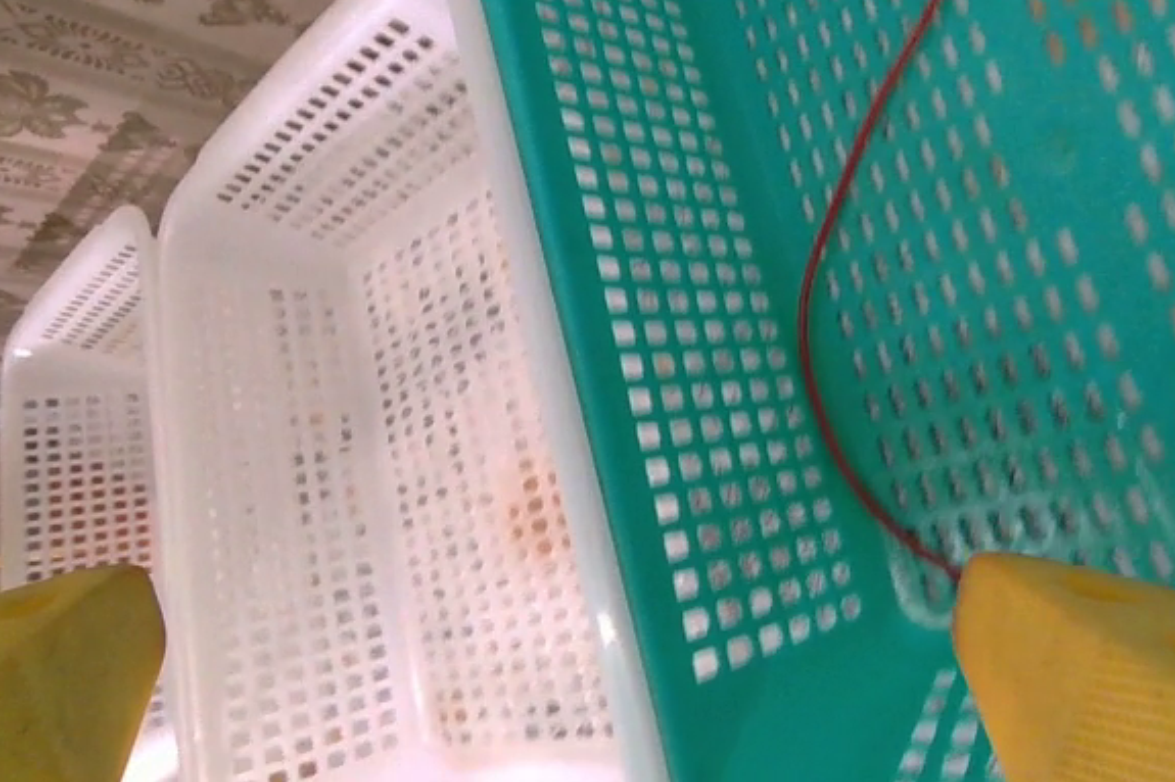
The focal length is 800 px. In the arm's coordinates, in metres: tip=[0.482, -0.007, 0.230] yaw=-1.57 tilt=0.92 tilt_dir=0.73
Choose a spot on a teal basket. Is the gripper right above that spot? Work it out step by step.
Teal basket: pixel (646, 419)
Where the gripper would land: (997, 501)
Error right in the picture ≈ -0.071 m
Error up in the picture ≈ 0.027 m
Picture right, in the arm's axes = (cos(yaw), sin(yaw)) = (cos(-1.57), sin(-1.57)) = (0.001, -1.000)
Picture up, in the arm's axes = (-sin(yaw), cos(yaw)) = (1.000, 0.001)
Move = error right × picture right + error up × picture up = -0.071 × (0.001, -1.000) + 0.027 × (1.000, 0.001) = (0.027, 0.071) m
Target = tip + move = (0.482, -0.007) + (0.027, 0.071) = (0.509, 0.064) m
Distance to move = √(0.027² + 0.071²) = 0.076 m
Lined up (within 0.02 m)? 0.076 ≥ 0.02, so no
